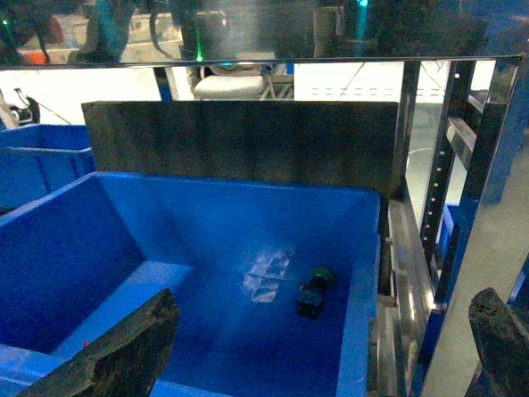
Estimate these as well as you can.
Forward distance along the approach axis, fingertips to the green button at x=315, y=291?
(A) 63.4 cm
(B) 32.5 cm
=> (B) 32.5 cm
